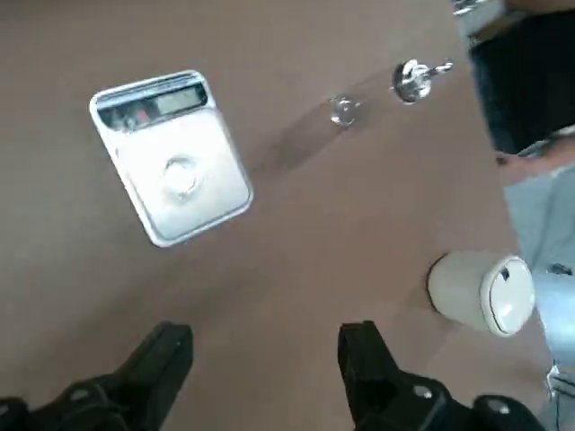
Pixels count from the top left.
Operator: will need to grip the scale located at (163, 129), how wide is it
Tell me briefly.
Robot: The scale located at (163, 129): about 0.149 metres.
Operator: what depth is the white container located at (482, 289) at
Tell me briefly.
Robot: Around 0.586 metres.
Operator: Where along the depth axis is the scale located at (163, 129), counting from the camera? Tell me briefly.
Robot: Around 0.437 metres.
